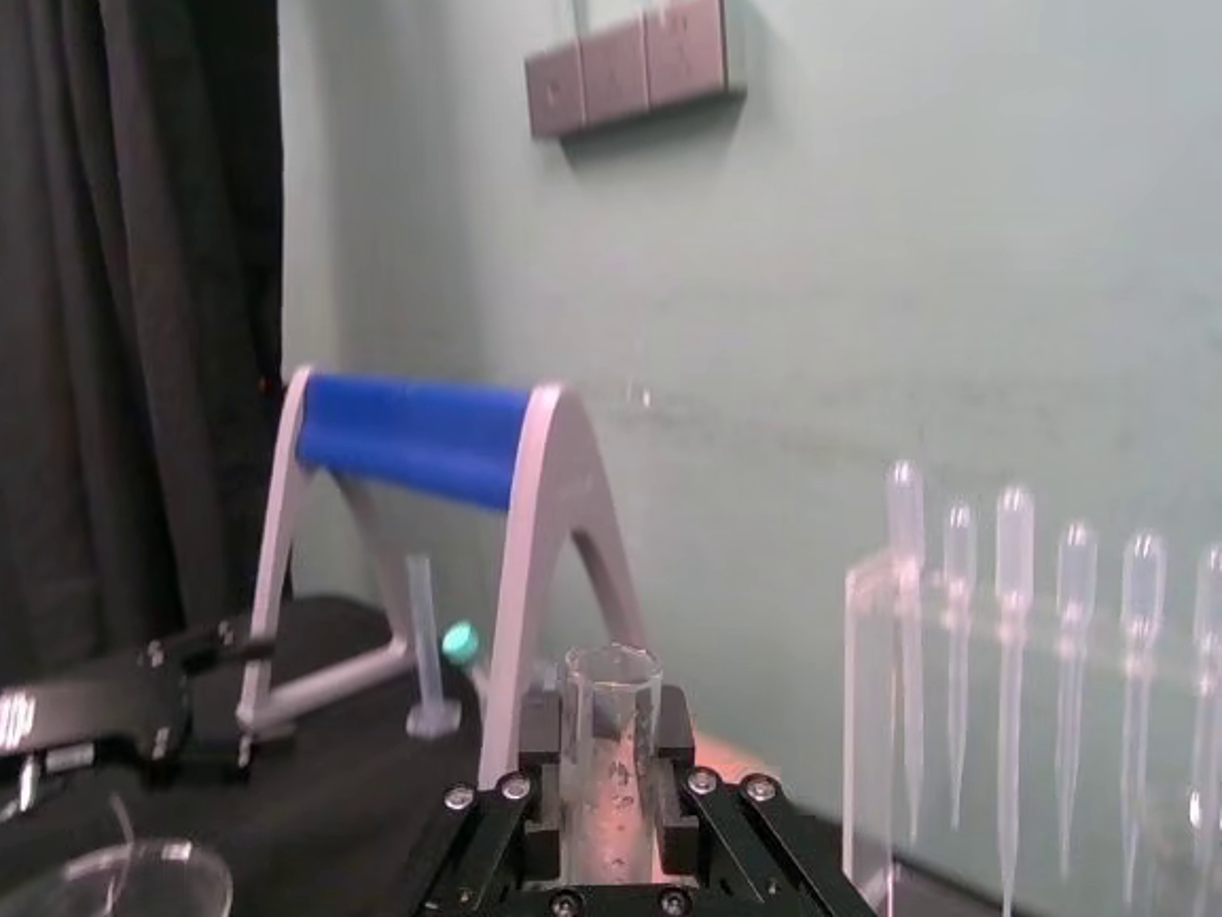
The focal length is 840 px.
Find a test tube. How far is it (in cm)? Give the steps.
Position in the image: (621, 746)
Edges: (564, 764), (649, 764)
Apparent size = 649 − 564 = 85 px
True size ≈ 1.5 cm
Depth = focal length × true size ÷ apparent size = 840 × 1.5 ÷ 85 = 14.8 cm
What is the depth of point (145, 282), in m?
0.945
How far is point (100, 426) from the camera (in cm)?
103.0
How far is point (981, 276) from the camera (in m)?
0.634
